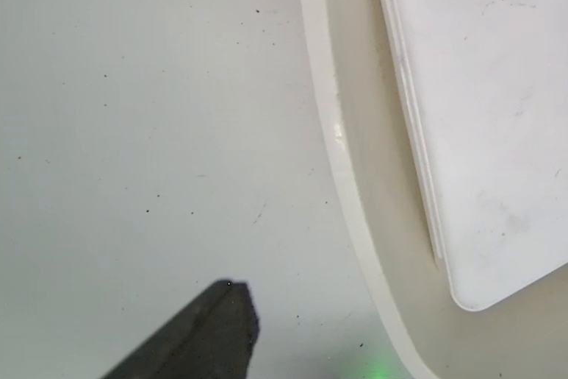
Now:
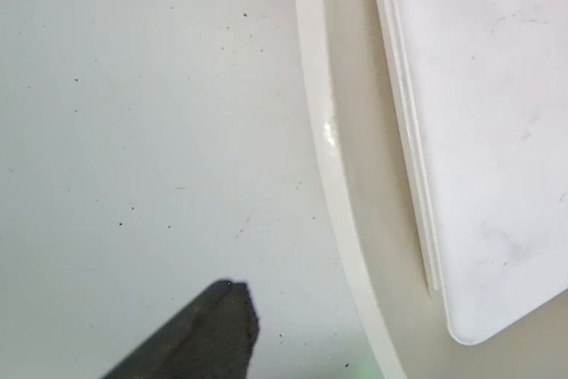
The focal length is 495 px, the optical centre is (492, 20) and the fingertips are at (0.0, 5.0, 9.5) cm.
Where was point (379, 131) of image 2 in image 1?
[384, 112]
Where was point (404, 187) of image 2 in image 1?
[408, 162]
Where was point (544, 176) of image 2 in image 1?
[539, 152]
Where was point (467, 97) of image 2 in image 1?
[462, 76]
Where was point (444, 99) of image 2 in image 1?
[441, 78]
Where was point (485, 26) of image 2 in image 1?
[476, 9]
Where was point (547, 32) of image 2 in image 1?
[536, 15]
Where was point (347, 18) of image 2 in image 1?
[350, 7]
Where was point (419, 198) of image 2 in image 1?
[421, 170]
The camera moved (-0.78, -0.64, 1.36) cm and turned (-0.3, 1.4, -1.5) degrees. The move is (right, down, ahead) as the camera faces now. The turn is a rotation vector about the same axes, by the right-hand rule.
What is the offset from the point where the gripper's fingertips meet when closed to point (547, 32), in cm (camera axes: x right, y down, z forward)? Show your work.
Same point in image 1: (536, 15)
Lens distortion: small
Without the rotation = (536, 15) rotated by (0.3, -1.4, 1.5) degrees = (524, 13)
Parallax in x = 524 − 547 = -23 px
Pixels from centre = 524 − 492 = 32 px
Depth = (focal length × move right − pixels from centre × move ahead) ÷ parallax = (495 × (-0.78) − 32 × 1.36) ÷ (-23) = (-386.1 − 43.52) ÷ (-23) = -429.62 ÷ (-23) = 18.7 cm
Right of the camera = (x − centre x) × depth ÷ focal length = (547 − 492) × 18.7 ÷ 495 = 2.1 cm
Down from the camera = (y − centre y) × depth ÷ focal length = (32 − 20) × 18.7 ÷ 495 = 0.5 cm
From the fingertips = (right, down, depth) − fingertips = (2.1, 0.5, 18.7) − (0.0, 5.0, 9.5) = (2.1, -4.5, 9.2) cm
Between the fingers? no
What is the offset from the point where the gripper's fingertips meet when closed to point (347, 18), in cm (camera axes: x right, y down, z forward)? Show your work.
Same point in image 1: (350, 7)
Lens distortion: small
Without the rotation = (350, 7) rotated by (0.3, -1.4, 1.5) degrees = (337, 0)
Parallax in y = 0 − 18 = -18 px
Pixels from centre = 0 − 20 = -20 px
Depth = (focal length × move down − pixels from centre × move ahead) ÷ parallax = (495 × (-0.64) − (-20) × 1.36) ÷ (-18) = (-316.8 − (-27.2)) ÷ (-18) = -289.6 ÷ (-18) = 16.1 cm
Right of the camera = (x − centre x) × depth ÷ focal length = (347 − 492) × 16.1 ÷ 495 = -4.7 cm
Down from the camera = (y − centre y) × depth ÷ focal length = (18 − 20) × 16.1 ÷ 495 = -0.1 cm
From the fingertips = (right, down, depth) − fingertips = (-4.7, -0.1, 16.1) − (0.0, 5.0, 9.5) = (-4.7, -5.1, 6.6) cm
Between the fingers? no
